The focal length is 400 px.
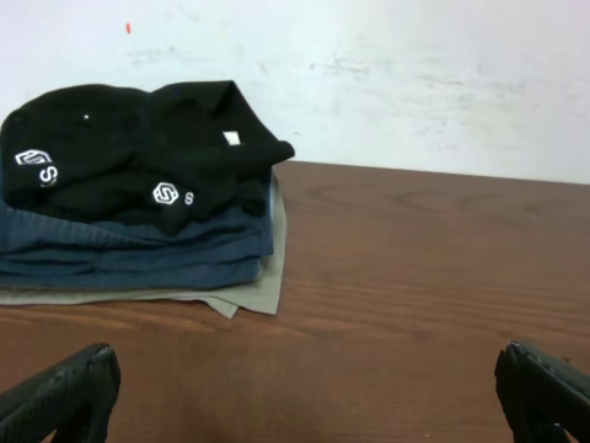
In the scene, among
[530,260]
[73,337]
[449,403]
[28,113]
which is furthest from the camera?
[530,260]

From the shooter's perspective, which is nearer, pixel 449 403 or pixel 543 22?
pixel 449 403

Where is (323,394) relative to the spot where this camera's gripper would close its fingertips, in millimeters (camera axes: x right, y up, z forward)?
(18, -87, 183)

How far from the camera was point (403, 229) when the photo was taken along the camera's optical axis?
1.555 ft

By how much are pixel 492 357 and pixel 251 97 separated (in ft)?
1.438

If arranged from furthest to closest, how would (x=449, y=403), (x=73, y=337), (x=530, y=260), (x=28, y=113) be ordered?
1. (x=530, y=260)
2. (x=28, y=113)
3. (x=73, y=337)
4. (x=449, y=403)

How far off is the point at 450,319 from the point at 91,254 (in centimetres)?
30.6

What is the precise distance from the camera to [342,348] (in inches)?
12.34

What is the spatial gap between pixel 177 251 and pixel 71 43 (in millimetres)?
379

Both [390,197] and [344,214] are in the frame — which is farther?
[390,197]

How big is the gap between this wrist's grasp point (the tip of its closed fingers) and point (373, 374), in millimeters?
221

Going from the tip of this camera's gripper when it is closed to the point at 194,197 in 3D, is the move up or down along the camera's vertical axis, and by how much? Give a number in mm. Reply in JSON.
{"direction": "up", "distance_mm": 53}

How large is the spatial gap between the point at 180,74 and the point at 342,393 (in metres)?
0.460

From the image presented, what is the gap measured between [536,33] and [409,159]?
23.3 centimetres

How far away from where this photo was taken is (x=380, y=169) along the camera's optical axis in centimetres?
62.1

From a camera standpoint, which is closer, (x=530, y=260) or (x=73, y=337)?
(x=73, y=337)

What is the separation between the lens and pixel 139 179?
315 millimetres

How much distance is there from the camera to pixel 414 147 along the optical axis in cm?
60.5

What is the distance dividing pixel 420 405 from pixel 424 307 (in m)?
0.104

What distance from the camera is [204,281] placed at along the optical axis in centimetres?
33.1

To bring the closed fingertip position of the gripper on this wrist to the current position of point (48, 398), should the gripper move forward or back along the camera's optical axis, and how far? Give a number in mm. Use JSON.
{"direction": "back", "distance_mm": 24}

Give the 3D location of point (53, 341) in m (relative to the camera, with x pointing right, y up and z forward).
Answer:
(-0.178, -0.089, 0.299)

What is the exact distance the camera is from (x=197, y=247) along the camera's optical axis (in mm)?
335

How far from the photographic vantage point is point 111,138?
1.083ft

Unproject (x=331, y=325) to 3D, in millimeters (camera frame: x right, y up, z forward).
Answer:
(31, -87, 333)

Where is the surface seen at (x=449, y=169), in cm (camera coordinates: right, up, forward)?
(24.5, 8.3, 62.4)

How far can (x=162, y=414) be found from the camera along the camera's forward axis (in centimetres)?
25.8
